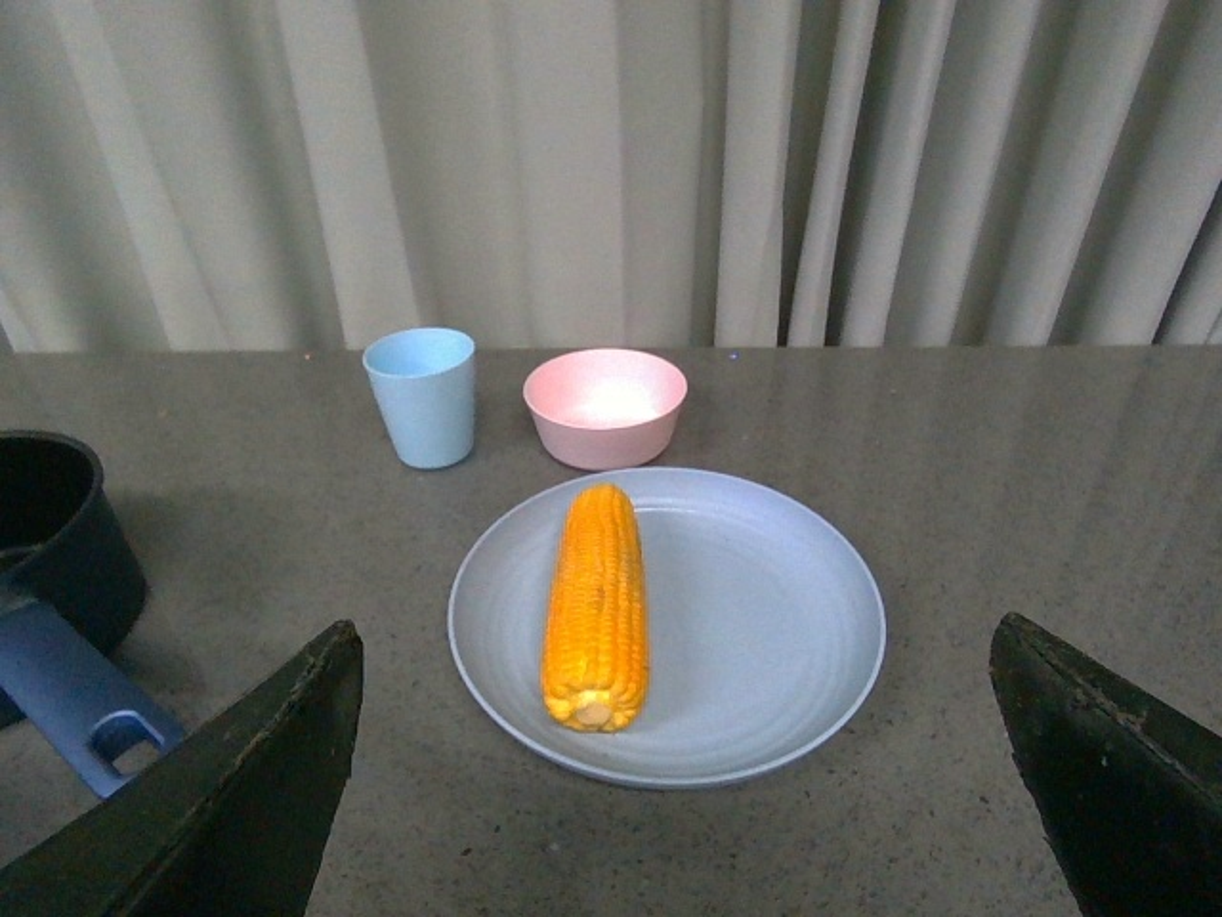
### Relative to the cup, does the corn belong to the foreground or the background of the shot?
the foreground

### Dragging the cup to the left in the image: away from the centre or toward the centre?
away from the centre

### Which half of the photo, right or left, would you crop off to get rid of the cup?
left

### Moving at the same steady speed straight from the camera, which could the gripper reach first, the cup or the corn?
the corn

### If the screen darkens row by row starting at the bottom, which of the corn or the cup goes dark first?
the corn

